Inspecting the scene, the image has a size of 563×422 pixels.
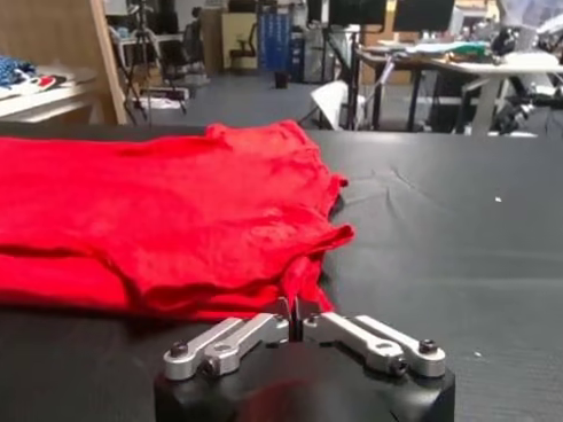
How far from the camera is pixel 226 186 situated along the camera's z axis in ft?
1.31

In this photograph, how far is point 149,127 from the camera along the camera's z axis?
0.62 metres

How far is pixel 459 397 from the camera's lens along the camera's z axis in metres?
0.18

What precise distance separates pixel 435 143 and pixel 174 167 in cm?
35.7

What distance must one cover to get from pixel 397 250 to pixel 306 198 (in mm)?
106

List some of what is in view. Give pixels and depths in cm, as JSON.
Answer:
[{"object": "shirt", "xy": [134, 205], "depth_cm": 35.5}]

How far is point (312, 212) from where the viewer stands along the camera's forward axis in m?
0.32

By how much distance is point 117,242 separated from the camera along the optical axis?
0.934ft

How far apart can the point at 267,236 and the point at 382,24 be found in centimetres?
197.7

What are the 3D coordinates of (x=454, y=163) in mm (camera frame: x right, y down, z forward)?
(214, -59, 472)

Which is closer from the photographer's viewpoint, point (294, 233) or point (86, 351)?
point (86, 351)

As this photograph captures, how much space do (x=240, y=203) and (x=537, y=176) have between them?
1.112ft

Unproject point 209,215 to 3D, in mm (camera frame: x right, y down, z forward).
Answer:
(-65, 4, 338)

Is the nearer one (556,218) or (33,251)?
(33,251)

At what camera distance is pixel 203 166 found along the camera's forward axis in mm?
455

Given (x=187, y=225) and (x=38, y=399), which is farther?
(x=187, y=225)

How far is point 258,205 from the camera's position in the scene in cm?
35.7

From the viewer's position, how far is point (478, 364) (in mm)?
203
